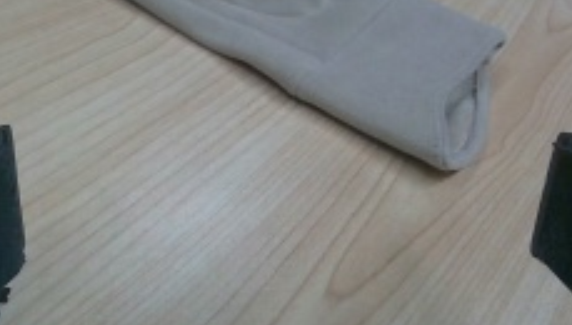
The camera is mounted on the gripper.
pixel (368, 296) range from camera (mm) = 148
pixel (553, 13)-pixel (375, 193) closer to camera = pixel (375, 193)
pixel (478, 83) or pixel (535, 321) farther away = pixel (478, 83)
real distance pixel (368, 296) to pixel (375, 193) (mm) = 37
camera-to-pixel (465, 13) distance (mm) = 262
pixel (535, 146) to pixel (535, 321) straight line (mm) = 73
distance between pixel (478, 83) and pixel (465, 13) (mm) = 58
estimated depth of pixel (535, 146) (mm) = 202
